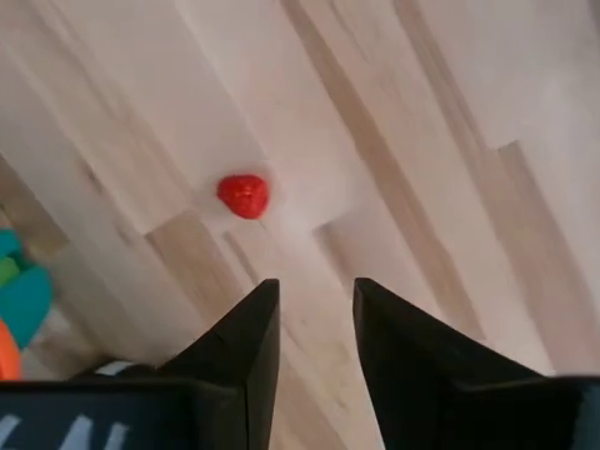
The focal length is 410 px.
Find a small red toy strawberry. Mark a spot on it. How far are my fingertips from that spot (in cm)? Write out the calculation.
Where the fingertips would meet: pixel (321, 295), depth ≈ 10.9 cm
Small red toy strawberry: pixel (244, 195), depth ≈ 20.4 cm
Ahead = object depth − fingertip depth = 20.4 − 10.9 = 9.5 cm
Right of the fingertips ≈ -2.9 cm
Down from the fingertips ≈ -3.4 cm
Straight-line distance = √(ahead² + right² + down²) = √(9.5² + (-2.9)² + (-3.4)²) = 10.5 cm
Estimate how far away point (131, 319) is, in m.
0.265
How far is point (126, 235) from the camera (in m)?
0.242
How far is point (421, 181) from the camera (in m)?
0.211
